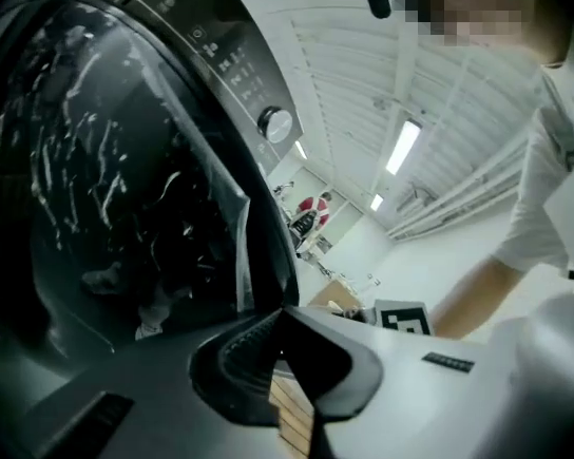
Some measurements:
**Of the point at 328,261 and the point at 375,161, which one is farther from the camera? Answer in a sentence.**
I'd go with the point at 328,261.

**Camera distance of the point at 366,242? Tell me briefly.**
Estimated at 4.94 m.

**Check whether the point at 395,166 lies at a greater depth than the point at 362,148. (yes/no)**
No

**Guess how far the point at 342,104 is from the lens. Tell me briefly.**
Roughly 2.34 m from the viewpoint.

**What's the camera depth reading for the point at 368,215? Tell me briefly.**
Depth: 5.11 m.

**Between the point at 375,161 and the point at 366,242, how far is it? Tell me briefly.**
Looks like 2.73 m.

**Between the point at 328,261 and the point at 395,166, how far is it? Tell me briefly.**
About 3.67 m.

